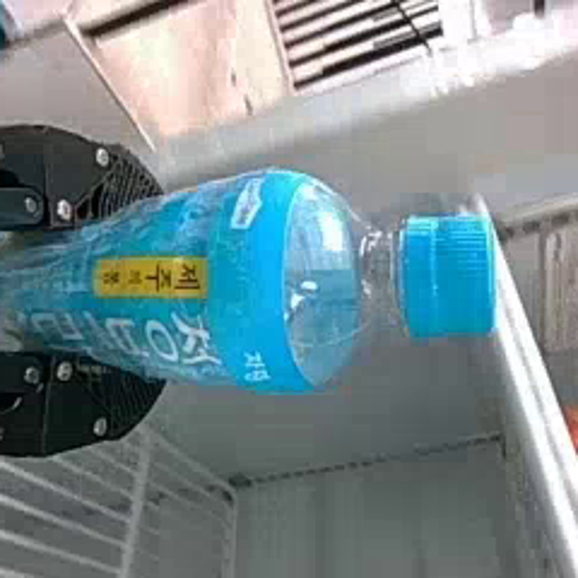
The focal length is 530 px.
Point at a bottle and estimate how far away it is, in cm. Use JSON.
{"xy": [232, 282], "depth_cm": 11.0}
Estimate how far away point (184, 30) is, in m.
1.510
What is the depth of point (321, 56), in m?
3.361
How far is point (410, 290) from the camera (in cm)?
11.8
